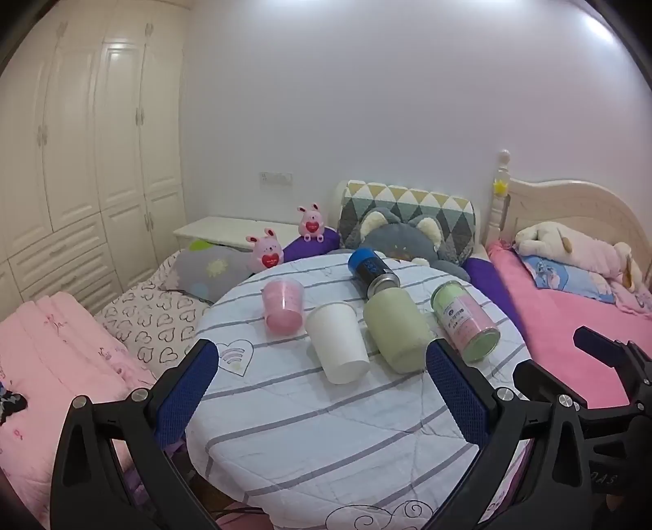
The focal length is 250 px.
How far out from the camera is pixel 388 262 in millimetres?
582

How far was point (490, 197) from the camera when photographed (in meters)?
1.051

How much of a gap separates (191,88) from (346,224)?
1.617 meters

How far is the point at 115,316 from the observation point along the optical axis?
36.92 inches

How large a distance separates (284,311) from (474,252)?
3.385ft

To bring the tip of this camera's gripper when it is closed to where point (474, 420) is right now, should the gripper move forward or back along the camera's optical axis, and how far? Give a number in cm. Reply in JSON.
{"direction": "back", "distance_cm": 7.0}

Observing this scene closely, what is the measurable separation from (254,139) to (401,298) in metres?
1.466

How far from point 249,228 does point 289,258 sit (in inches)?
27.53

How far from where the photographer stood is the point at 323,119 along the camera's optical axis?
120.7 centimetres

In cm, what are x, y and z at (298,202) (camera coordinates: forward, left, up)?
(148.9, 13.5, 39.8)

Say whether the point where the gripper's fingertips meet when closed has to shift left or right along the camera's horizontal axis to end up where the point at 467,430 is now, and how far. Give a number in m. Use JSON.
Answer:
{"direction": "right", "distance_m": 0.052}

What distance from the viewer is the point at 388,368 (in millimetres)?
304

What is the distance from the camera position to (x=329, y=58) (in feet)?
3.358

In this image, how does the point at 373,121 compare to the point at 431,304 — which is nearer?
the point at 431,304

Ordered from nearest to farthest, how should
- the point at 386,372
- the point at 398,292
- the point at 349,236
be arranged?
the point at 386,372 < the point at 398,292 < the point at 349,236

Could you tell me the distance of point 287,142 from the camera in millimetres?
1341

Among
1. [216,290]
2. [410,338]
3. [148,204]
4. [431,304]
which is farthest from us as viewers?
[148,204]

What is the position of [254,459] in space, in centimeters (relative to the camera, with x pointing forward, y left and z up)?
(18.7, 6.4, -18.7)

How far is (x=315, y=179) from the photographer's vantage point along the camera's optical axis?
4.543 feet

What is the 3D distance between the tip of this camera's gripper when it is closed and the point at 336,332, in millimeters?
165

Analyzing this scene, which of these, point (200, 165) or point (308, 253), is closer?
point (308, 253)

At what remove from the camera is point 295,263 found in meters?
0.567

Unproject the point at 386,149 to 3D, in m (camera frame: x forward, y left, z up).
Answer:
(1.165, -0.340, 0.614)

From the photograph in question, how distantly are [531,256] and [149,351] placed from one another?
5.562ft

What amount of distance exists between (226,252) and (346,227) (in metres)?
0.617

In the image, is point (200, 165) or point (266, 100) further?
point (200, 165)

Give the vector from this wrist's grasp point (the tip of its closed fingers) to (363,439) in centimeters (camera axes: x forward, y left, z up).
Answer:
(8.2, -4.4, -14.1)
